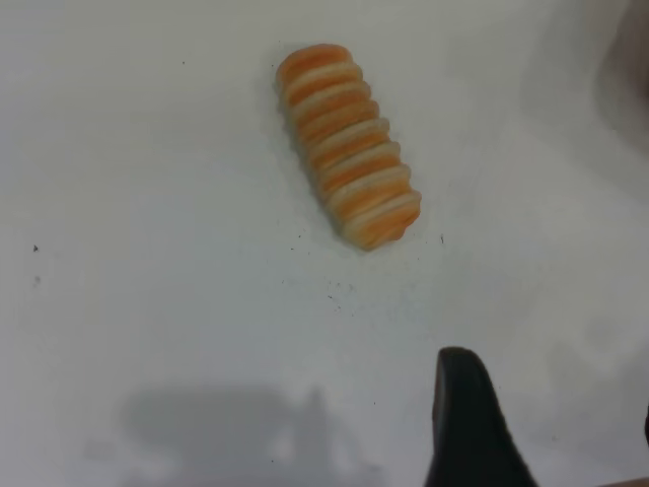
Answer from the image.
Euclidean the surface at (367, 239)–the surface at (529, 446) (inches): 7.0
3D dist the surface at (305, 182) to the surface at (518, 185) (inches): 6.3
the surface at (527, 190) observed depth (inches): 18.3
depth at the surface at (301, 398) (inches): 16.0
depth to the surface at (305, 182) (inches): 17.3
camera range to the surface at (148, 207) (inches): 16.5
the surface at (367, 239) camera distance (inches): 16.1
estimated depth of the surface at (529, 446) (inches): 16.6
